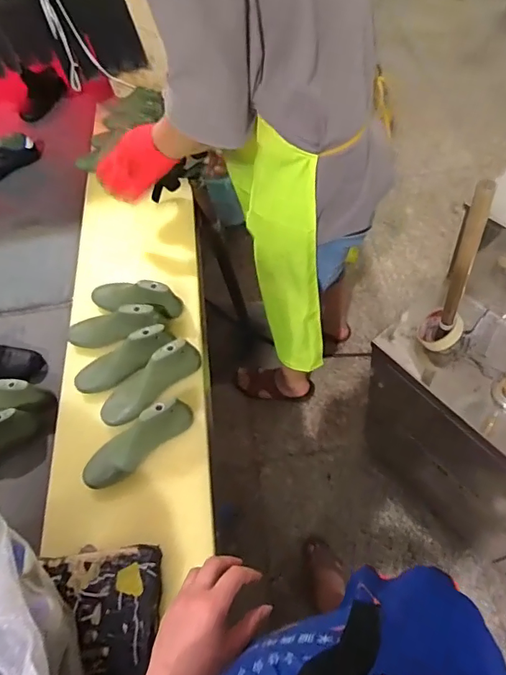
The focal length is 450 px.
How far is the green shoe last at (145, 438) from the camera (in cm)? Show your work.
Edge pixels: (84, 484), (186, 404)
True size ≈ 21.4 cm
Size in pixels = √((186 - 84)² + (484 - 404)²) = 130 px
Distance = focal length · true size / size in pixels = 450 · 21.4 / 130 = 74.1 cm
